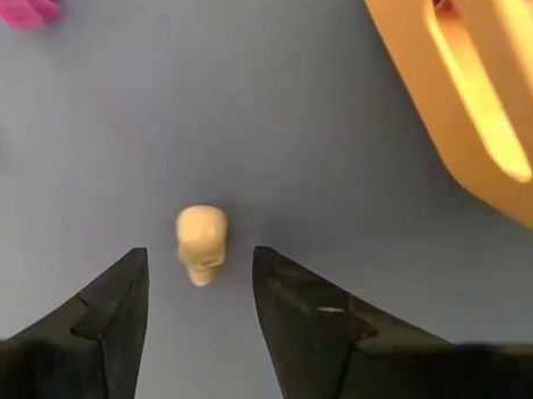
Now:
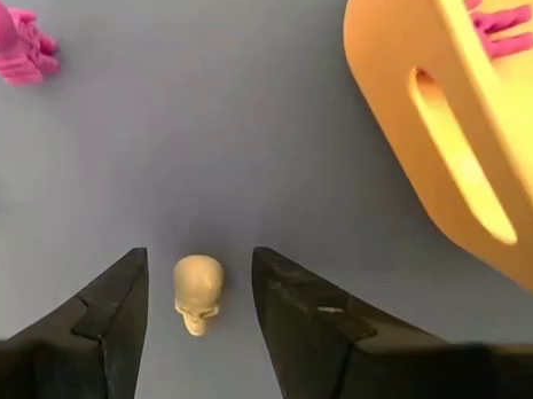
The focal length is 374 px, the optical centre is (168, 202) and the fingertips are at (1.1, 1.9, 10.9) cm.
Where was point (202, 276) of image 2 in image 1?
[206, 227]
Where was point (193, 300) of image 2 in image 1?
[196, 250]
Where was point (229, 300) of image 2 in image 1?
[234, 250]
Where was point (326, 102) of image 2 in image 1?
[341, 47]
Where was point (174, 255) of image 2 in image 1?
[179, 206]
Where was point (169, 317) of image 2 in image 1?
[172, 268]
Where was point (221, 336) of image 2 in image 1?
[225, 288]
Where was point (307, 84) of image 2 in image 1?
[322, 27]
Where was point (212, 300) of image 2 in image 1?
[217, 250]
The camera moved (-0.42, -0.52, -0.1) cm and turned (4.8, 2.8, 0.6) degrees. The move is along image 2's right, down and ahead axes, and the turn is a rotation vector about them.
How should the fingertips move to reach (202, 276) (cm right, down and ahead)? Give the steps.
Match in image 1: (206, 227)
Lens distortion: small
With the camera's turn undone = (206, 227) rotated by (-4.8, -2.8, -0.6) degrees = (188, 258)
Parallax in y = 258 − 276 = -18 px
Pixels from centre = 258 − 202 = 56 px
Depth = (focal length × move down − pixels from centre × move ahead) / parallax = (374 × (-0.52) − 56 × (-0.1)) / (-18) = (-194.48 − (-5.6)) / (-18) = -188.88 / (-18) = 10.5 cm
Right of the camera = (x − centre x) × depth / focal length = (202 − 168) × 10.5 / 374 = 1.0 cm
Down from the camera = (y − centre y) × depth / focal length = (276 − 202) × 10.5 / 374 = 2.1 cm
Offset = (right, down, depth) − fingertips = (1.0, 2.1, 10.5) − (1.1, 1.9, 10.9) = (-0.1, 0.2, -0.4) cm
Would closing now pinch that exact spot? yes
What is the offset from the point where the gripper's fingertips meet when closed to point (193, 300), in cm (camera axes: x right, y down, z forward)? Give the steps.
Match in image 1: (196, 250)
Lens distortion: small
With the camera's turn undone = (196, 250) rotated by (-4.8, -2.8, -0.6) degrees = (179, 282)
Parallax in y = 282 − 300 = -18 px
Pixels from centre = 282 − 202 = 80 px
Depth = (focal length × move down − pixels from centre × move ahead) / parallax = (374 × (-0.52) − 80 × (-0.1)) / (-18) = (-194.48 − (-8)) / (-18) = -186.48 / (-18) = 10.4 cm
Right of the camera = (x − centre x) × depth / focal length = (193 − 168) × 10.4 / 374 = 0.7 cm
Down from the camera = (y − centre y) × depth / focal length = (300 − 202) × 10.4 / 374 = 2.7 cm
Offset = (right, down, depth) − fingertips = (0.7, 2.7, 10.4) − (1.1, 1.9, 10.9) = (-0.4, 0.8, -0.5) cm
Would closing now pinch that exact spot? yes
